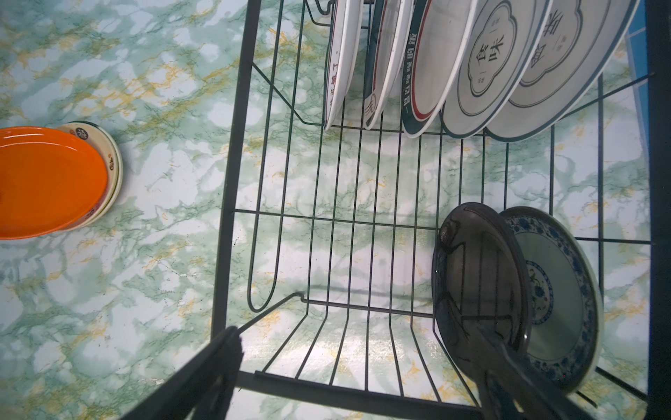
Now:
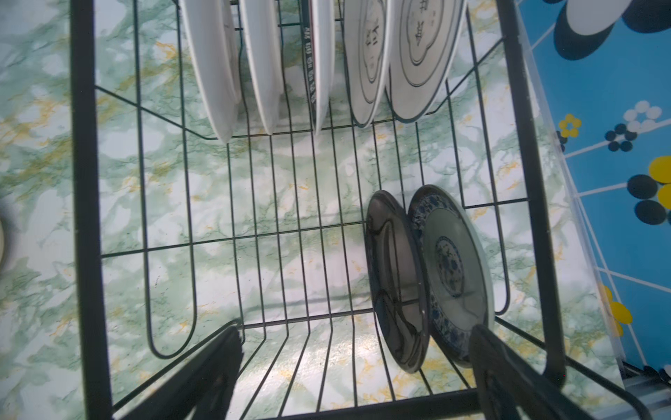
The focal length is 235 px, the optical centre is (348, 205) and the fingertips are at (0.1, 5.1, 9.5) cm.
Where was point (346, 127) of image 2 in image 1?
[432, 134]
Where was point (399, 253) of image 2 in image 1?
[483, 268]
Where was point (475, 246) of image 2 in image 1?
[590, 280]
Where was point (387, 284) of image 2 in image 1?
[457, 295]
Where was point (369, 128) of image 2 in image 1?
[456, 139]
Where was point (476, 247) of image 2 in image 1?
[591, 281]
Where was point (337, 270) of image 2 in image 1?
[398, 269]
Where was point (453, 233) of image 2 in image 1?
[545, 260]
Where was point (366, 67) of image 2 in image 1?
[471, 80]
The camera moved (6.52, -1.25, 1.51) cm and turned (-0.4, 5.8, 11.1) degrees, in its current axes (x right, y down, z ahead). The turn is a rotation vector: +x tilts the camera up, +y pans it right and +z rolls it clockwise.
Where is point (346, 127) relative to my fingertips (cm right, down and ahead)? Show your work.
Same point in image 1: (432, 134)
Lens distortion: small
Without the rotation = (432, 134) rotated by (0.4, -5.8, -11.1) degrees = (392, 122)
Shift in x = 392 - 346 = 46 px
Pixels from centre = 392 - 348 = 44 px
Depth = (focal length * move right - pixels from centre * move ahead) / shift = (235 * 6.52 - 44 * 1.51) / 46 = (1532.2 - 66.44) / 46 = 1465.76 / 46 = 31.9 cm
Right of the camera: about -0.3 cm
Down from the camera: about -10.0 cm
From the fingertips = (right, down, depth) - fingertips = (-0.3, -10.0, 31.9) - (0.1, 5.1, 9.5) = (-0.4, -15.1, 22.4) cm
Between the fingers? no
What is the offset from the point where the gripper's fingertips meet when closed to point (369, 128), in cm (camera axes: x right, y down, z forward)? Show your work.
Same point in image 1: (456, 139)
Lens distortion: small
Without the rotation = (456, 139) rotated by (0.4, -5.8, -11.1) degrees = (415, 123)
Shift in x = 415 - 369 = 46 px
Pixels from centre = 415 - 348 = 67 px
Depth = (focal length * move right - pixels from centre * move ahead) / shift = (235 * 6.52 - 67 * 1.51) / 46 = (1532.2 - 101.17) / 46 = 1431.03 / 46 = 31.1 cm
Right of the camera: about 2.7 cm
Down from the camera: about -9.5 cm
From the fingertips = (right, down, depth) - fingertips = (2.7, -9.5, 31.1) - (0.1, 5.1, 9.5) = (2.6, -14.6, 21.6) cm
Between the fingers? no
